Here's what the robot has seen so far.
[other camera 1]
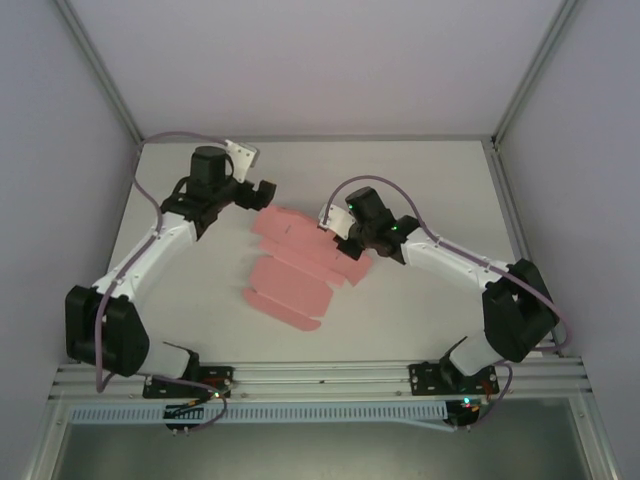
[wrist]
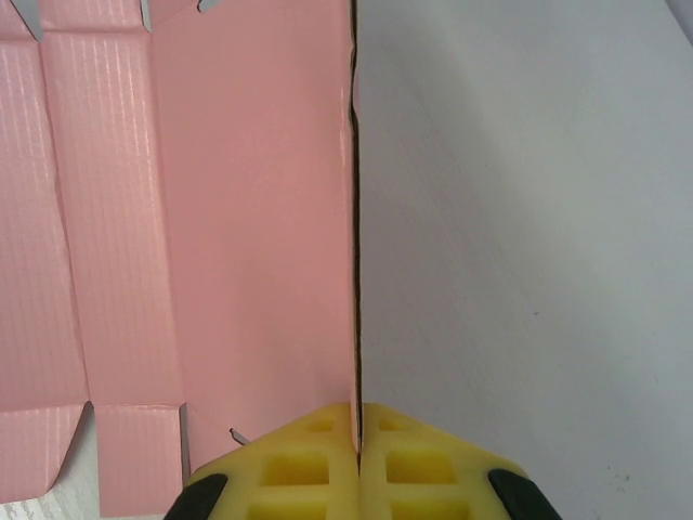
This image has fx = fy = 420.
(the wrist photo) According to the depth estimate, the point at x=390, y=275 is 23.0 cm from the camera.
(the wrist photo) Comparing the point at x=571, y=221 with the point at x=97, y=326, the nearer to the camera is the point at x=97, y=326.
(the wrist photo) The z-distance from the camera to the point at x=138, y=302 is 16.2 cm.
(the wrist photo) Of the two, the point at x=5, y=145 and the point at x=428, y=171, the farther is the point at x=428, y=171.
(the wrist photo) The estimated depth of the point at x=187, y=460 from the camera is 17.3 cm.
